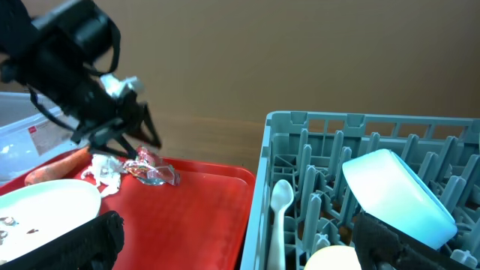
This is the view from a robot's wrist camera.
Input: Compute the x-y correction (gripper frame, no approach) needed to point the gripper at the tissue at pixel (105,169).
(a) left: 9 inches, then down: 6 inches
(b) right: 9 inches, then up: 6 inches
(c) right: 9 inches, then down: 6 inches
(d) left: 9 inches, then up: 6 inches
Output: a
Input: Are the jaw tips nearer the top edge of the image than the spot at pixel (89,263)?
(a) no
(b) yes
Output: b
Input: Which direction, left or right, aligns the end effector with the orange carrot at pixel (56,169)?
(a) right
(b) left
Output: b
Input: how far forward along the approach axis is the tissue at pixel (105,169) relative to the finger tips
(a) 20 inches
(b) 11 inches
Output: b
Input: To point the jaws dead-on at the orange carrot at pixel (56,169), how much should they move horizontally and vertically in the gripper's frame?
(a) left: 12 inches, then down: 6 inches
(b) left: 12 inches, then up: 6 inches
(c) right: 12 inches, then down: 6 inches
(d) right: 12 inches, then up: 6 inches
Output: a
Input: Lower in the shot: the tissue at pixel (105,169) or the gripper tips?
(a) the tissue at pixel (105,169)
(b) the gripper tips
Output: b
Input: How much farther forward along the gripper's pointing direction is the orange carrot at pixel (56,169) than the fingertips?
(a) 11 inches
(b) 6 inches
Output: a
